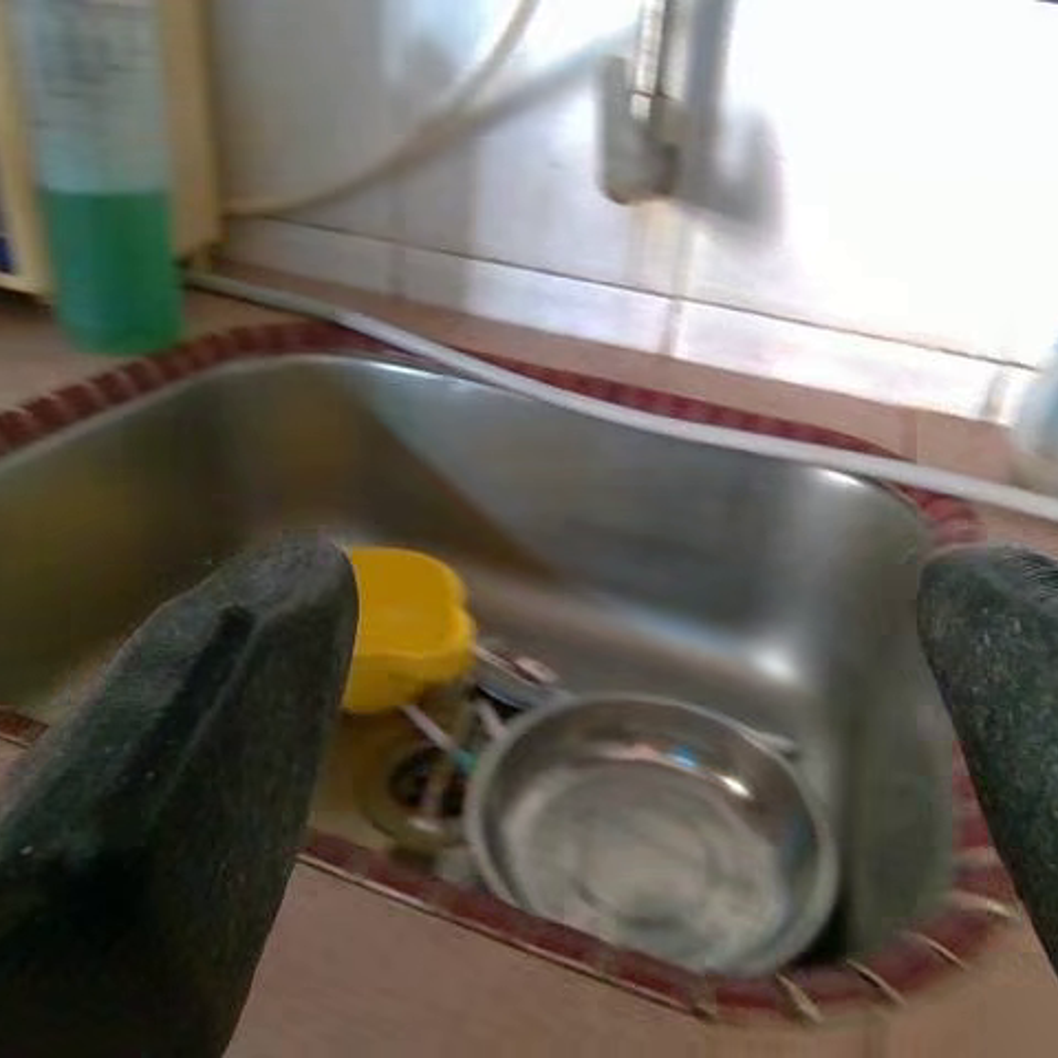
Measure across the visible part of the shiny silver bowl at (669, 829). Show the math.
True size: about 16.6 cm
Edges: (478, 766), (836, 885)
Apparent size = sqrt((836 - 478)^2 + (885 - 766)^2) = 377 px
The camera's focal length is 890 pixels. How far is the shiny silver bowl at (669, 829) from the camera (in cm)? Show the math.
Distance from the camera = focal length * true size / apparent size = 890 * 16.6 / 377 = 39.2 cm
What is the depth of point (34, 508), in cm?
39.7
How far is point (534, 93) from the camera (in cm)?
51.0
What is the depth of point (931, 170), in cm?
46.3
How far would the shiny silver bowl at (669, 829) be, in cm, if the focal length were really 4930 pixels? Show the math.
Distance from the camera = focal length * true size / apparent size = 4930 * 16.6 / 377 = 217.1 cm
